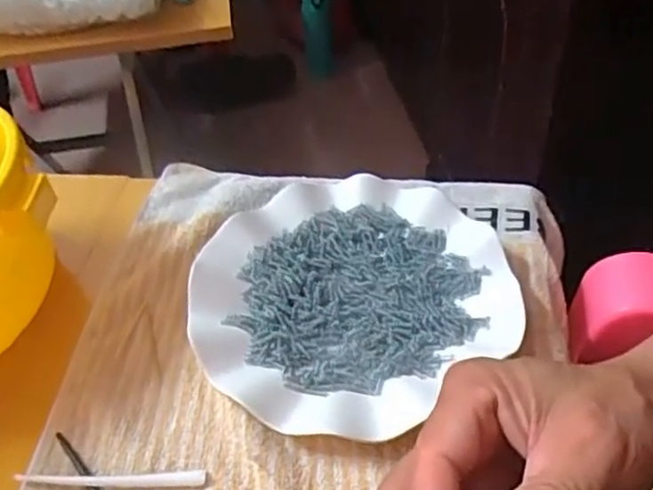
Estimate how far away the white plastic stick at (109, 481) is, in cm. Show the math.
Endpoints: (14, 478), (206, 478)
True span: about 9.5 cm
Span in pixels = 206 - 14 = 192 px
Focal length: about 650 px
Distance from the camera = focal length * true span / span in pixels = 650 * 9.5 / 192 = 32.2 cm
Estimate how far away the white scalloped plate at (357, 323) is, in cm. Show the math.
Endpoints: (187, 308), (524, 308)
True span: about 19.7 cm
Span in pixels = 524 - 187 = 337 px
Distance from the camera = focal length * true span / span in pixels = 650 * 19.7 / 337 = 38.0 cm
